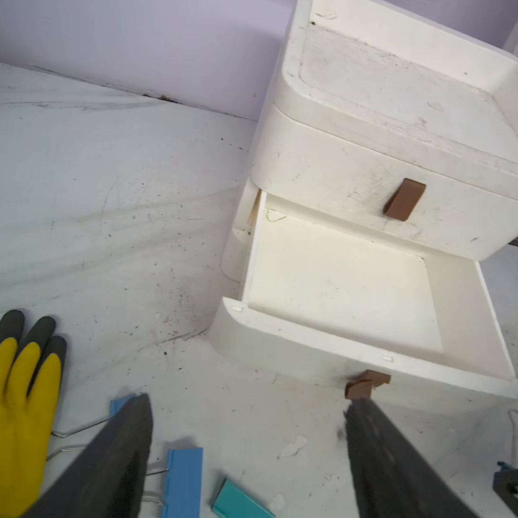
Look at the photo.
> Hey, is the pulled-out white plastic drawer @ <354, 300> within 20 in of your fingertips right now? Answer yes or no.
yes
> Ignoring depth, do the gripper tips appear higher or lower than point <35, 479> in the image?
higher
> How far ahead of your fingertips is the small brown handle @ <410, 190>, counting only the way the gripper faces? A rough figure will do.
about 20 cm
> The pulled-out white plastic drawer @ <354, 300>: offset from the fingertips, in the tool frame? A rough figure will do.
right: 11 cm, down: 13 cm, forward: 22 cm
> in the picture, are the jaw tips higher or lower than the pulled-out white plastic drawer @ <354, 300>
lower
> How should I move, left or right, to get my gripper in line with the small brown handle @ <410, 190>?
right
